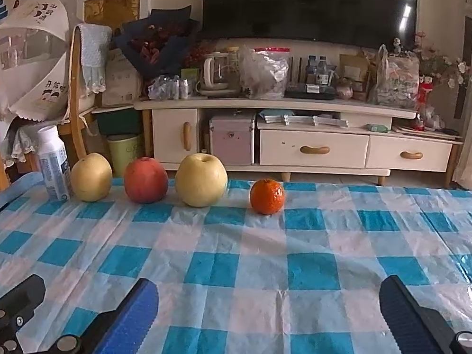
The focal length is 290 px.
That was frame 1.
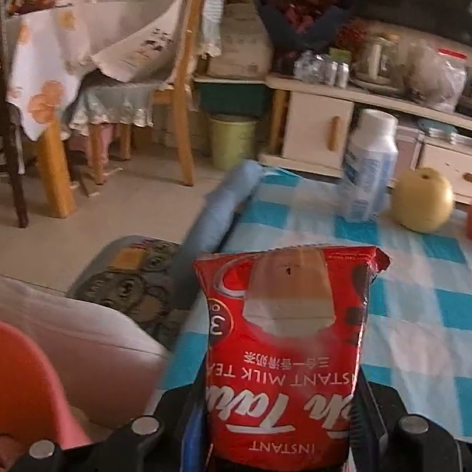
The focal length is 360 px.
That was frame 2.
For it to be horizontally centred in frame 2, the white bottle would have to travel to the left.
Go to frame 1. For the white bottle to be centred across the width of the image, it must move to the right.
